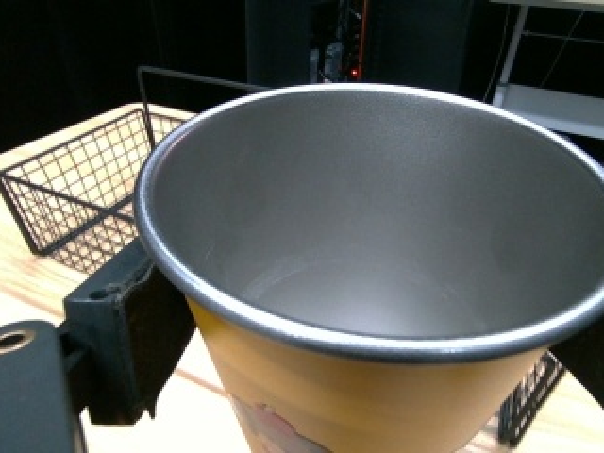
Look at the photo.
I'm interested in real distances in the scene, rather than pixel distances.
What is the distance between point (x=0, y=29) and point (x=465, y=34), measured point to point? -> Around 1.40 metres
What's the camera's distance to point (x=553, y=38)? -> Around 1.57 metres
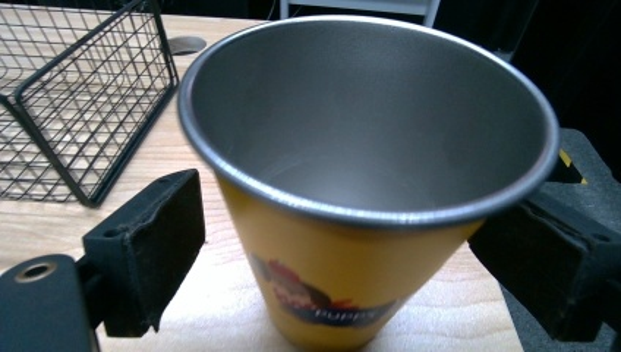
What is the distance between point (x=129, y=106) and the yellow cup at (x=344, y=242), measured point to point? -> Around 0.26 metres
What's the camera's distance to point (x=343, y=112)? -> Around 0.11 metres
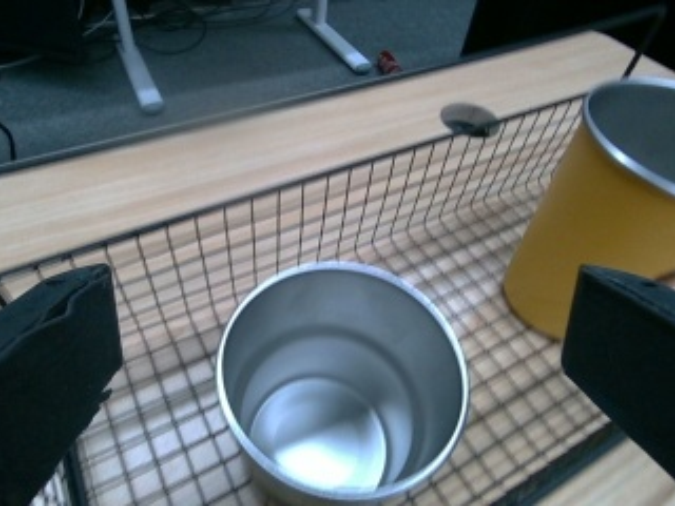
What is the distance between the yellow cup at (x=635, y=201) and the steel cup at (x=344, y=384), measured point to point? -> Around 0.14 metres
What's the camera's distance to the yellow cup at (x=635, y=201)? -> Around 0.18 metres
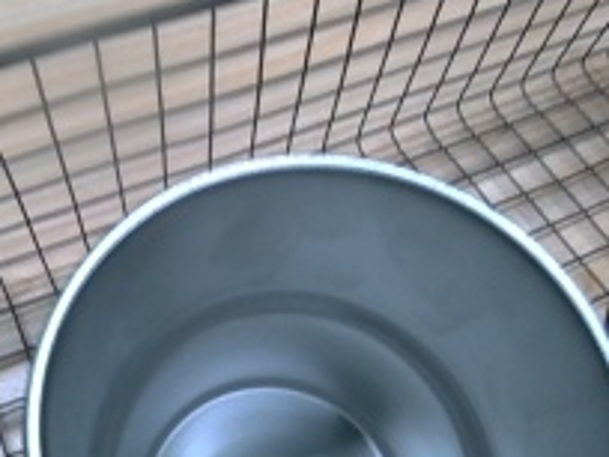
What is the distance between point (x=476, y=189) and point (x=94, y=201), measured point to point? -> Around 0.12 metres
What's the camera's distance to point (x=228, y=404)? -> Around 0.16 metres
